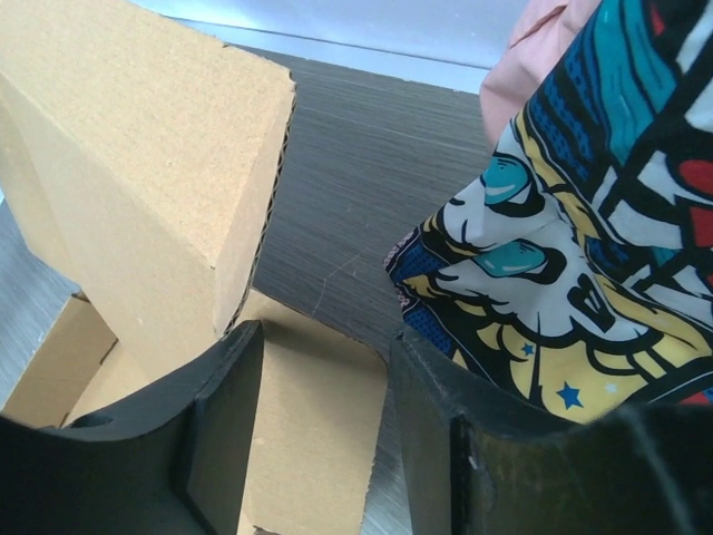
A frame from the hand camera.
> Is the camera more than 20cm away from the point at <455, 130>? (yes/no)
Yes
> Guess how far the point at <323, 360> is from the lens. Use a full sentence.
The z-distance from the camera to the point at <323, 360> is 15.3cm.
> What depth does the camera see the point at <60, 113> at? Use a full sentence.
Along the camera's viewing axis, the point at <60, 113> is 21.2cm out.
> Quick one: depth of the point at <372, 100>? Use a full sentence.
The z-distance from the camera to the point at <372, 100> is 37.7cm.
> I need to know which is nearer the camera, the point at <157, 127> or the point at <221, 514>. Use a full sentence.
In the comparison between the point at <157, 127> and the point at <221, 514>, the closer to the camera is the point at <221, 514>.
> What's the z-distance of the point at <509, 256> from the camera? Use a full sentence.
By my estimate, the point at <509, 256> is 23.7cm from the camera.
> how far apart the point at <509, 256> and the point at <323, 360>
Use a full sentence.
Between the point at <509, 256> and the point at <323, 360>, the distance is 12.4cm.
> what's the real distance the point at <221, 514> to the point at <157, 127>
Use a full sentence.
The point at <221, 514> and the point at <157, 127> sit about 12.7cm from each other.
